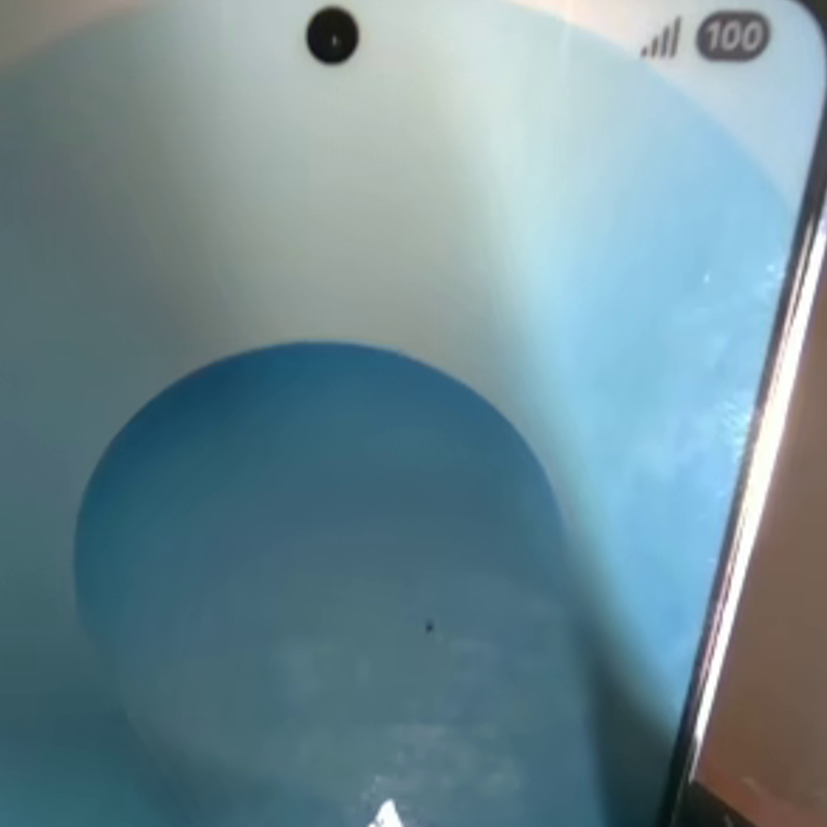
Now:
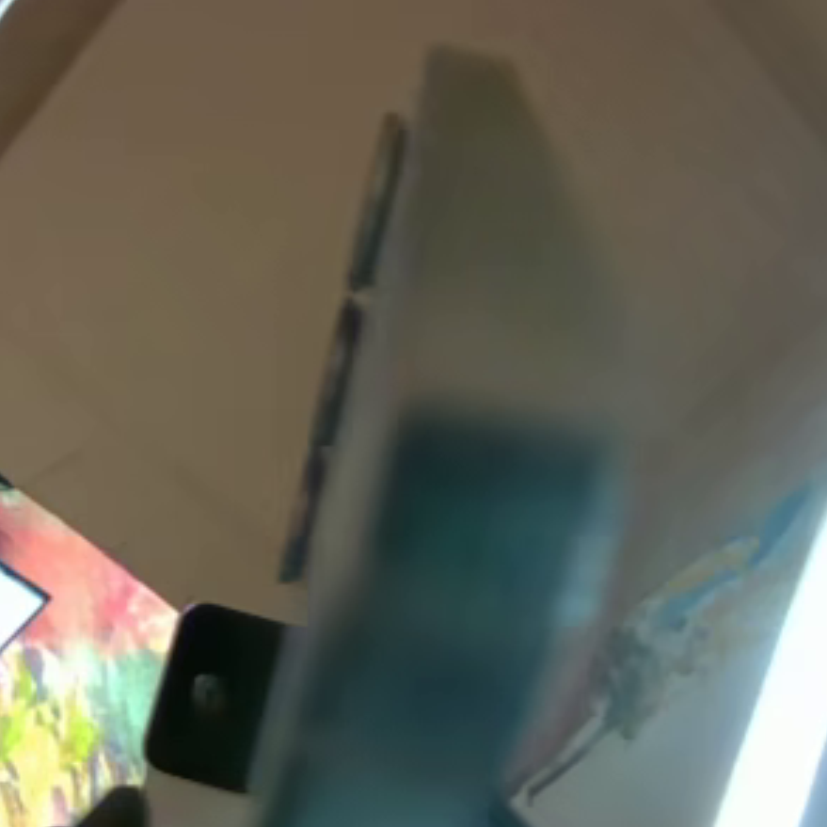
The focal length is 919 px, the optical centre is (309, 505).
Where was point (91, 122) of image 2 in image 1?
hidden
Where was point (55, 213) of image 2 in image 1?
hidden
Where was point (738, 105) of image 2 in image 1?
out of view
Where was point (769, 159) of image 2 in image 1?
out of view
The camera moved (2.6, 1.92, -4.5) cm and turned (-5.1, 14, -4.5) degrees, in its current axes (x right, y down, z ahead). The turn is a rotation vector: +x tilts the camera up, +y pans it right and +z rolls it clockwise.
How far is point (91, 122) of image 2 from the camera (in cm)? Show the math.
In image 1: hidden, so can't triangulate
Estimated depth ≈ 81.5 cm
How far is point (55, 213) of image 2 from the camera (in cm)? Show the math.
In image 1: hidden, so can't triangulate
Estimated depth ≈ 84.8 cm
